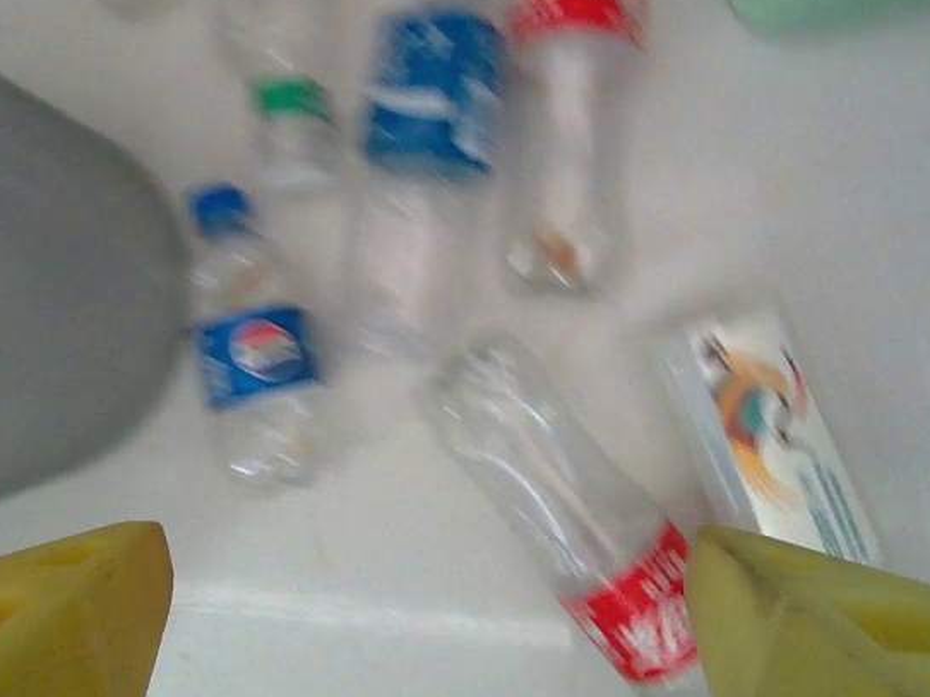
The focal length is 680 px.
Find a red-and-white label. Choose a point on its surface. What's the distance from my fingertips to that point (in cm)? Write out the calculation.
Where the fingertips would meet: at (429, 557), depth ≈ 9.4 cm
Red-and-white label: at (637, 620), depth ≈ 28.1 cm
Ahead = object depth - fingertip depth = 28.1 - 9.4 = 18.7 cm
Right of the fingertips ≈ 9.0 cm
Down from the fingertips ≈ 9.4 cm
Total distance = sqrt(ahead^2 + right^2 + down^2) = sqrt(18.7^2 + 9.0^2 + 9.4^2) = 22.8 cm
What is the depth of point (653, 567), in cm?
28.9
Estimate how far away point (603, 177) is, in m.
0.341
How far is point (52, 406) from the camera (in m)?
0.294
